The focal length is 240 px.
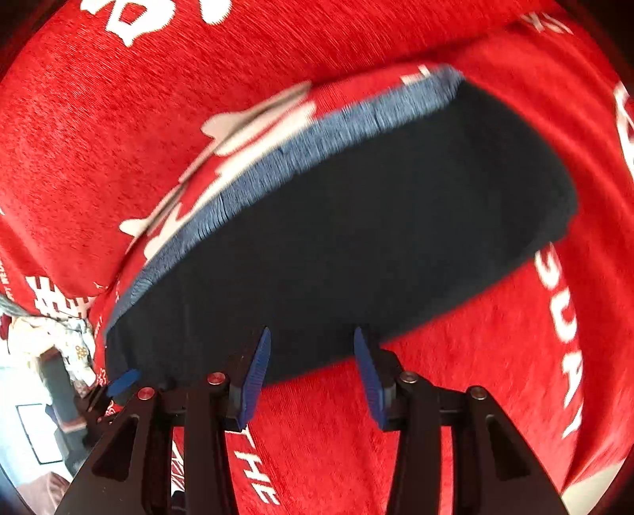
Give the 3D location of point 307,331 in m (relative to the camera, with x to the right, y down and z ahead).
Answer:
(-0.004, 0.040, 0.157)

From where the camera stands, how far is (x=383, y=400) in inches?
2.81

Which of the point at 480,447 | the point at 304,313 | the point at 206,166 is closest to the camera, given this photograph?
the point at 480,447

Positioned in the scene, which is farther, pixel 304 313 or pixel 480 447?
pixel 304 313

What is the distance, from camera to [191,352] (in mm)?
215

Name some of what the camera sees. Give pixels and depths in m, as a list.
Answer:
- pants (337,237): 0.152 m

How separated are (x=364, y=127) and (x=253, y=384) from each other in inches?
6.49

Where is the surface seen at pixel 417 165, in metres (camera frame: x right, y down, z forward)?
(0.064, -0.064, 0.131)

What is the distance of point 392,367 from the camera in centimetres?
8.5

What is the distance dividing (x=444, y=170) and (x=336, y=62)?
0.482 ft

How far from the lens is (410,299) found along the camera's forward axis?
131 mm

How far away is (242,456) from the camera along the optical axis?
172 millimetres

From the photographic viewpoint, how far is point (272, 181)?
0.577 feet

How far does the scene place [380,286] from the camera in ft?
0.456

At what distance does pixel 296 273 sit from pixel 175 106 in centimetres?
19.2

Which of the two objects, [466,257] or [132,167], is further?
[132,167]

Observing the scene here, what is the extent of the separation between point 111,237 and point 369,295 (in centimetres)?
37.0

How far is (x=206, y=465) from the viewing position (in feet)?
0.139
